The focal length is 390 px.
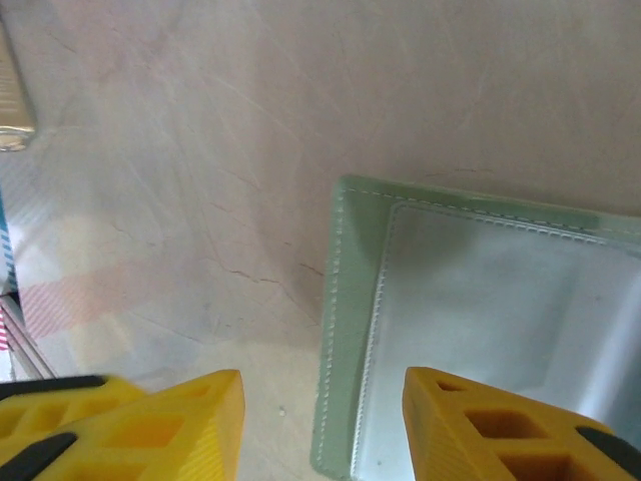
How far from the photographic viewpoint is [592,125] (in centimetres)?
8.2

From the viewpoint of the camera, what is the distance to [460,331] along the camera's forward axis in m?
0.102

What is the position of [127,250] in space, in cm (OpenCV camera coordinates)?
(-11.2, 0.5, 23.3)

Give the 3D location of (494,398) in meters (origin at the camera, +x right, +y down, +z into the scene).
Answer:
(0.033, 0.029, 0.073)

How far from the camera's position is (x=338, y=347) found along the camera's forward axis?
0.129 metres

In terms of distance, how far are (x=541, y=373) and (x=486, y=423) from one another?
3.1cm

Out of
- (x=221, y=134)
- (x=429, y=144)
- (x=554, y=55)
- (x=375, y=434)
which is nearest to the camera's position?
(x=554, y=55)

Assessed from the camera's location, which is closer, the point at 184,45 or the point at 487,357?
the point at 487,357

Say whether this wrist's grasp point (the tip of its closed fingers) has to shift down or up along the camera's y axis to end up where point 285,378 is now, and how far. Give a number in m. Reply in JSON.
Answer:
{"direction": "down", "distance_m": 0.023}

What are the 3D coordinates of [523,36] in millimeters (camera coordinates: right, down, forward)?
(46, -45, 86)

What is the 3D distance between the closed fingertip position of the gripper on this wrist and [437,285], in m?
0.039

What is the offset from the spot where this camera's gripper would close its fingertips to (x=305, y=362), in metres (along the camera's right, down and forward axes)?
(-0.005, 0.013, 0.063)

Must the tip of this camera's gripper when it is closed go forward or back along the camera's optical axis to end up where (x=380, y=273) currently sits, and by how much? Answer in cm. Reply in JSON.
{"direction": "forward", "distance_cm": 1.9}

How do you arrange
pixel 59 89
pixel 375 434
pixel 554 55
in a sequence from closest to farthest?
pixel 554 55
pixel 375 434
pixel 59 89

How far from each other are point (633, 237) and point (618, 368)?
0.091 feet

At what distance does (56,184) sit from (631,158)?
0.323 metres

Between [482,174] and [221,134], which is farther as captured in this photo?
[221,134]

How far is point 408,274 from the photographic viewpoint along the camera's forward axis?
106 millimetres

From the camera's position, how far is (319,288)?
0.142 m

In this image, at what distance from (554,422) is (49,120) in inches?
12.40

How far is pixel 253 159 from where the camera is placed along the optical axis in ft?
0.486

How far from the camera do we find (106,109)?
0.211m

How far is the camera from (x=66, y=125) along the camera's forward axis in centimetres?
24.7

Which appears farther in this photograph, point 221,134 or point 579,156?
point 221,134

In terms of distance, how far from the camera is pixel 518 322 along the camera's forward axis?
0.094 meters

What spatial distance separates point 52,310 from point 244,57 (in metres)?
0.333
